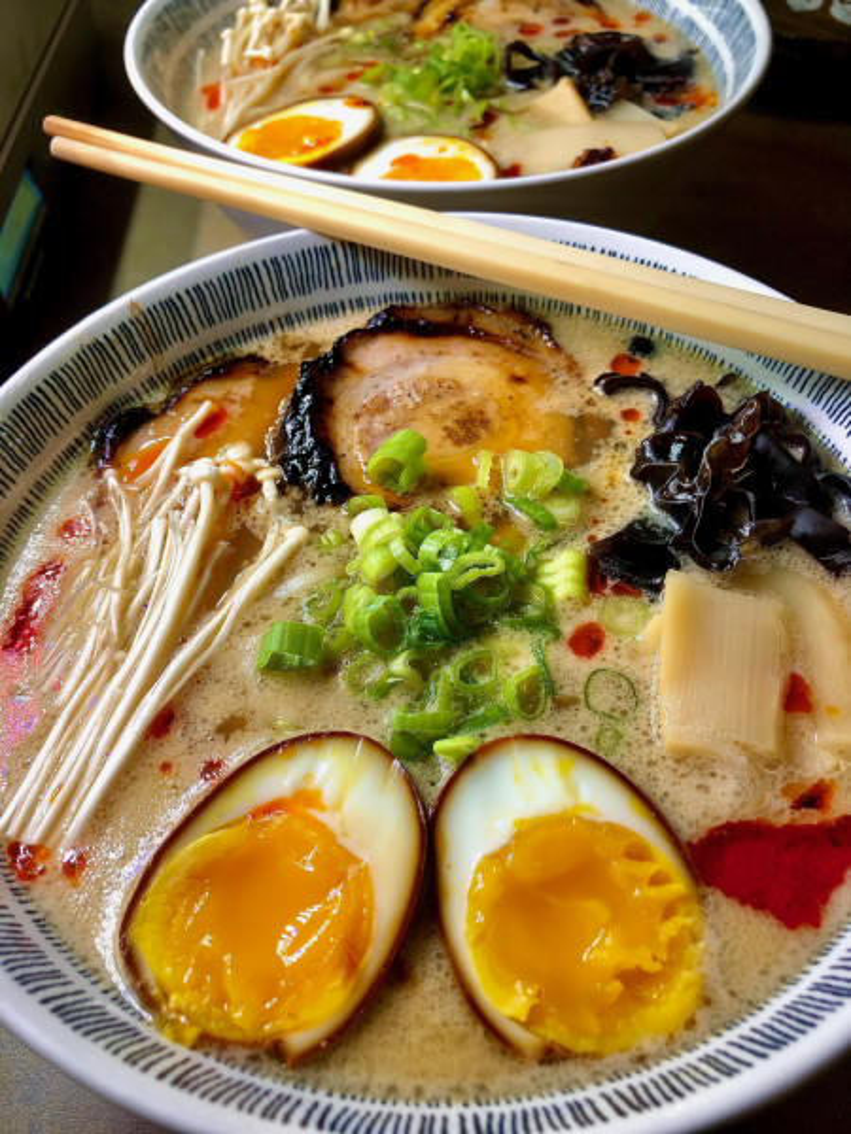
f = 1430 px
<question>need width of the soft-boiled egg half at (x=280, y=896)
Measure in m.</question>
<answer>0.037 m.</answer>
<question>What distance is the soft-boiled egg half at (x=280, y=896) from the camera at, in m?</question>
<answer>0.211 m.</answer>
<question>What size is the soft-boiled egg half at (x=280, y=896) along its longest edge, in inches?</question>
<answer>2.1 in.</answer>
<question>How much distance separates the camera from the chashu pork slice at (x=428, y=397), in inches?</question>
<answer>11.1 in.</answer>
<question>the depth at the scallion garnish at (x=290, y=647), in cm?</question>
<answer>23.9 cm.</answer>
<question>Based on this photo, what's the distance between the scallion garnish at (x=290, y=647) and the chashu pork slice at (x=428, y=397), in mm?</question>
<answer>67 mm.</answer>
